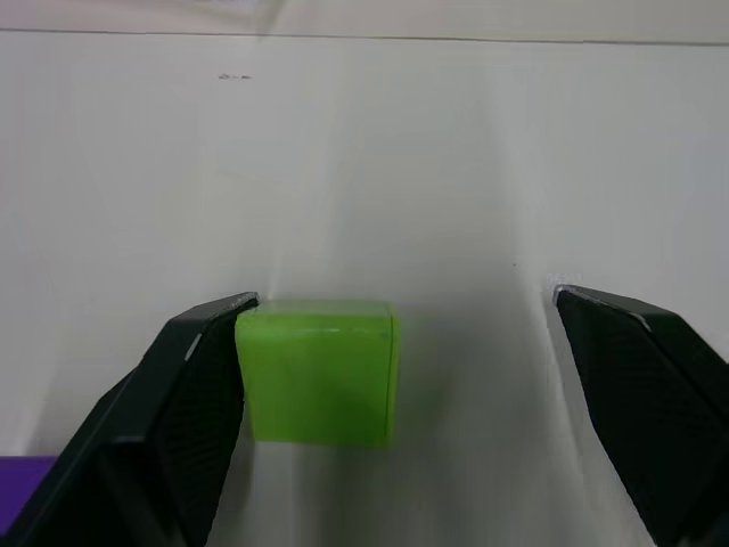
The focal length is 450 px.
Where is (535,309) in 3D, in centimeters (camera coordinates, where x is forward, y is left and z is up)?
(11.5, -4.4, -1.0)

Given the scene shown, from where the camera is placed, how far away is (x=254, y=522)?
3.55 inches

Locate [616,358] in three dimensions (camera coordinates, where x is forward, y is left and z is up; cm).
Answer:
(7.6, -4.4, -1.5)

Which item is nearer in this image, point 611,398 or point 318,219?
point 611,398

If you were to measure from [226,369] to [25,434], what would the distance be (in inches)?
2.12

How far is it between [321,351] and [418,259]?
0.175ft

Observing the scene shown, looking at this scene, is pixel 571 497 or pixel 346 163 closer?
pixel 571 497

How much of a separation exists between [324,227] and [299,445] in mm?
59

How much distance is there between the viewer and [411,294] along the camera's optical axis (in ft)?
0.381

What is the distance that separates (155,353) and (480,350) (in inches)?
2.85

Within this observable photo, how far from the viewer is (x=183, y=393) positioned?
64 millimetres

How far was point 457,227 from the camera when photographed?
0.128 metres

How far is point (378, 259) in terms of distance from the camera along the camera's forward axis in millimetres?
122

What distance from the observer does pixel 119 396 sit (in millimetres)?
61

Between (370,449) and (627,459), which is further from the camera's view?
(370,449)

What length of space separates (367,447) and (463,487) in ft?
0.071

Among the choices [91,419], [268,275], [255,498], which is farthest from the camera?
[268,275]

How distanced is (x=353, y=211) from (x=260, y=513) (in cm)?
8.0

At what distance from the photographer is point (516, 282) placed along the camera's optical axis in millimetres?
119

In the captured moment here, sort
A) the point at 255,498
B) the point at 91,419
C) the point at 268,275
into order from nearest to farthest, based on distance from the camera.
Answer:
the point at 91,419, the point at 255,498, the point at 268,275

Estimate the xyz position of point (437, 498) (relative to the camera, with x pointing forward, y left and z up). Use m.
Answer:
(0.092, -0.015, -0.048)

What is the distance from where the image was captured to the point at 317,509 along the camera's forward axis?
9.2cm

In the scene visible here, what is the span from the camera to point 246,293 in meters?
0.098
